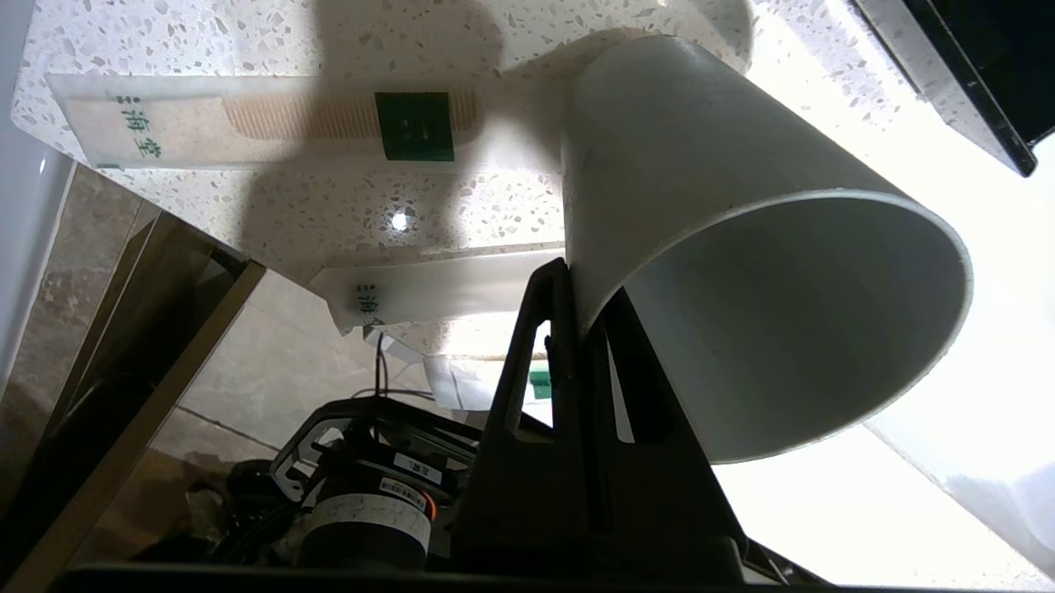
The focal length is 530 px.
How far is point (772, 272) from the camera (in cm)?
15.7
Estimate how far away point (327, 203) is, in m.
0.24
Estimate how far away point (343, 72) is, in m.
0.20
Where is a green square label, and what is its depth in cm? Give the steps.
Position in the image: (412, 112)
Edges: (380, 126), (450, 126)
Apparent size = 450 - 380 = 70 px
True size: about 2.8 cm
Depth = focal length * true size / apparent size = 530 * 2.8 / 70 = 21.2 cm
